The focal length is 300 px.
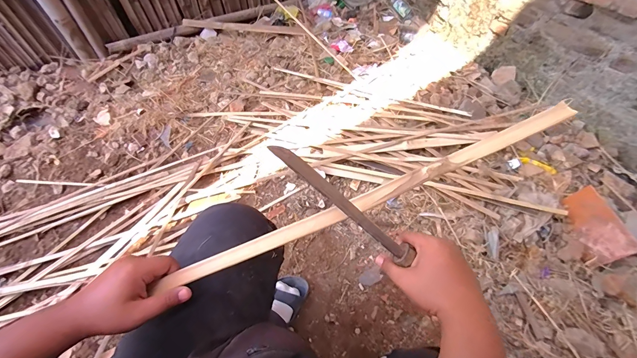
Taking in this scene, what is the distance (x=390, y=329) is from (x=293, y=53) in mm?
1196

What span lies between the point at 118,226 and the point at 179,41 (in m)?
0.94

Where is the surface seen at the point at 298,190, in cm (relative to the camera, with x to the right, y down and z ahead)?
(-6.9, 3.9, 99.9)

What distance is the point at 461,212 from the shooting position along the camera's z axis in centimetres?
90.6

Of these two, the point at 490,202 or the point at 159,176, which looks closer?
the point at 490,202

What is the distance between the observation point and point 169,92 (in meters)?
1.27

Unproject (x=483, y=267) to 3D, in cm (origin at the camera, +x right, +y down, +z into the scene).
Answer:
(45.6, 24.5, 83.0)

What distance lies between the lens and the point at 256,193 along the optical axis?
101.0 centimetres

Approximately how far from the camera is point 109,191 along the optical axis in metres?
1.01

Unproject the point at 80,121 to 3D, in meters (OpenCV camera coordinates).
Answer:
(-0.975, -0.236, 1.215)

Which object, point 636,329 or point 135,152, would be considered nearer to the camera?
point 636,329

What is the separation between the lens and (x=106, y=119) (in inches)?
47.31

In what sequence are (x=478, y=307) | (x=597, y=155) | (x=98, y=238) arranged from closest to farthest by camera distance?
1. (x=478, y=307)
2. (x=98, y=238)
3. (x=597, y=155)

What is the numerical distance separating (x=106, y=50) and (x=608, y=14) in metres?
1.90

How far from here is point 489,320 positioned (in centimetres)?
31.4

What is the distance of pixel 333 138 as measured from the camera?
1.06 metres

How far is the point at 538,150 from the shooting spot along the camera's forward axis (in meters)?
1.06

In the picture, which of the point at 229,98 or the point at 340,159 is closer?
the point at 340,159

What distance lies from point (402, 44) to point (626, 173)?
96.3 centimetres

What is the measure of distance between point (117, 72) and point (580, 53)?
1.80m

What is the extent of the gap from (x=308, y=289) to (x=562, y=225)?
2.497 ft

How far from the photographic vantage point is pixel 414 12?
148.4 cm

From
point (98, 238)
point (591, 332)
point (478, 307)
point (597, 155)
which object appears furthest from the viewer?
point (597, 155)
